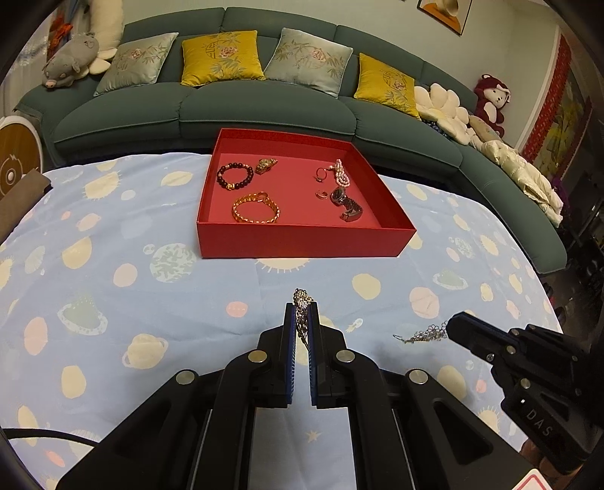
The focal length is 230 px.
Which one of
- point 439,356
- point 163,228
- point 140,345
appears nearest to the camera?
point 140,345

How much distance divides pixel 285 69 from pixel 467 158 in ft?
3.620

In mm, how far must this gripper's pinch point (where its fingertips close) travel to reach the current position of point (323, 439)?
111

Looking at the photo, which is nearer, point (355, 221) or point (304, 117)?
point (355, 221)

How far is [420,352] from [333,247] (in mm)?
148

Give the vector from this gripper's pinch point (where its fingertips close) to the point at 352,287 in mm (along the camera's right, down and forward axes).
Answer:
(52, 1, 113)

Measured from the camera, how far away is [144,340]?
0.156 m

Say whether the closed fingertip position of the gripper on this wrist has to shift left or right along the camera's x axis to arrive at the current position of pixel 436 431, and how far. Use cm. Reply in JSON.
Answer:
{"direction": "right", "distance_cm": 3.6}

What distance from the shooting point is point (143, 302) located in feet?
0.581

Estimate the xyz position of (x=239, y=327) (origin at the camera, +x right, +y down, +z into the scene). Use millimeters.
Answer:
(-54, 64, 189)

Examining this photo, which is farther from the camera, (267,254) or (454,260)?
(454,260)

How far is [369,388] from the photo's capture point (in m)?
0.063

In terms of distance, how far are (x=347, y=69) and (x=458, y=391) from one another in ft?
4.894

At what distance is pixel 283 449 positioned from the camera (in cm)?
12.8

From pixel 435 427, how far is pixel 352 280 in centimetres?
20.8

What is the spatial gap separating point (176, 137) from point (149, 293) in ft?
2.705

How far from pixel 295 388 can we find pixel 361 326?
0.088 metres

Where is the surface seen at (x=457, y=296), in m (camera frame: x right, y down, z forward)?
(0.214, 0.059, 0.270)

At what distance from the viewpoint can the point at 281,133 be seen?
36.3 centimetres

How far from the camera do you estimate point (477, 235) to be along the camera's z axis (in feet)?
1.317

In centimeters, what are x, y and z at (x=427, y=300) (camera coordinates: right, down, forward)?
(15.3, 5.7, 25.4)

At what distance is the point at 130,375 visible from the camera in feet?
0.432

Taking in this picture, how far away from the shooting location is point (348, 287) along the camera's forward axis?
242 mm

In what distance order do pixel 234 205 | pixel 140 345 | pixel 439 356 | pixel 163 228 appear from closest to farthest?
pixel 140 345
pixel 439 356
pixel 163 228
pixel 234 205

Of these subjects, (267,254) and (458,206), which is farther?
(458,206)

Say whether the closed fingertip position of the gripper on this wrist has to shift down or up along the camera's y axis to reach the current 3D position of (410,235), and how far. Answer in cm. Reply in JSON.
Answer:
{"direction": "up", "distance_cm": 5.6}

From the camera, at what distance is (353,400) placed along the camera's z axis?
2.45 inches
